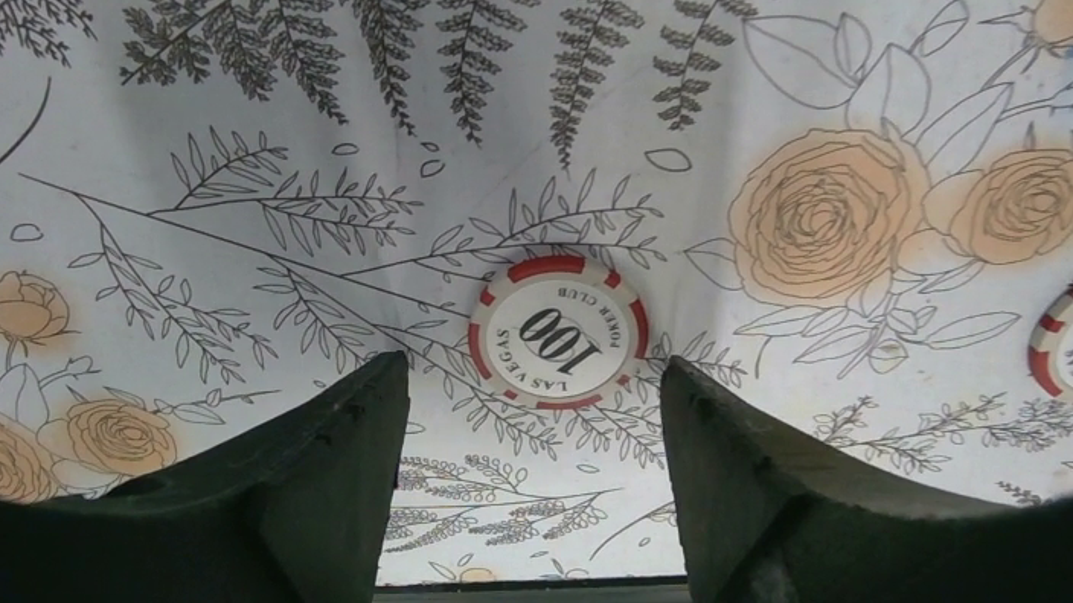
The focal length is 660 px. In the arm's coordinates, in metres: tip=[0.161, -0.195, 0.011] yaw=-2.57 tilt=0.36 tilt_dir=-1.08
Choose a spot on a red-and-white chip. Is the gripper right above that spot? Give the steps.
Red-and-white chip: at (561, 323)
Going straight down, the gripper lands at: (529, 357)
Gap right in the image ≈ 0.007 m
Gap up in the image ≈ 0.010 m
Image right, in the arm's axes = (cos(yaw), sin(yaw)) = (cos(-2.57), sin(-2.57)) = (-0.841, -0.541)
Image up, in the arm's axes = (-sin(yaw), cos(yaw)) = (0.541, -0.841)
Move = gap right × image right + gap up × image up = 0.007 × (-0.841, -0.541) + 0.010 × (0.541, -0.841) = (0.000, -0.012) m
Goal = tip + move = (0.161, -0.195) + (0.000, -0.012) = (0.161, -0.207) m
Distance to move = √(0.000² + (-0.012)²) = 0.012 m
Lined up (within 0.02 m)? 0.012 < 0.02, so yes
